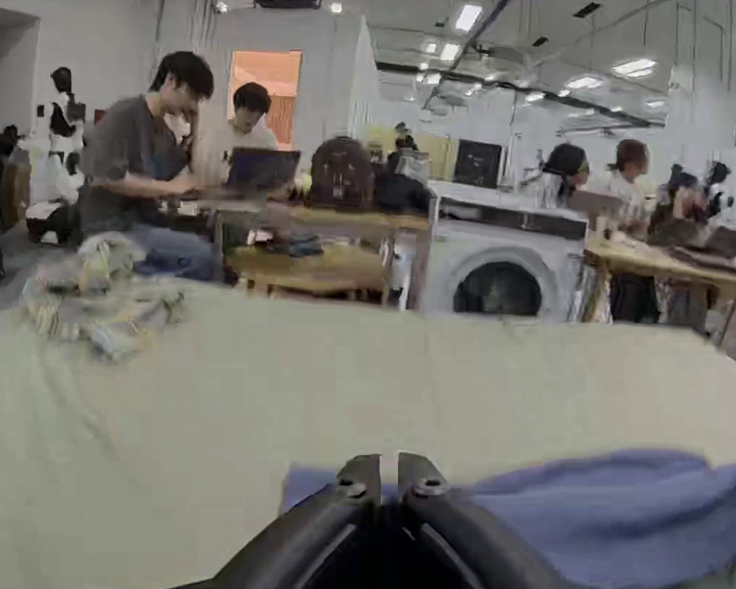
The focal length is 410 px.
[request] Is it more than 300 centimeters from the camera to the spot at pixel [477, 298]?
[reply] No
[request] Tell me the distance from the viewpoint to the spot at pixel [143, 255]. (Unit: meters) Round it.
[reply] I'd estimate 0.94 meters.
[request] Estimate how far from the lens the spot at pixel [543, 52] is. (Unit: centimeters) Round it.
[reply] Approximately 683 centimeters.
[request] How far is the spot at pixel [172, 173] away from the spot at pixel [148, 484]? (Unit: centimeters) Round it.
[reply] Around 141 centimeters, point to point.
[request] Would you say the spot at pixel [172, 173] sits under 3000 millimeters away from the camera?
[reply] Yes
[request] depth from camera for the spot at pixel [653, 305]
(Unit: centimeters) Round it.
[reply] Approximately 198 centimeters.
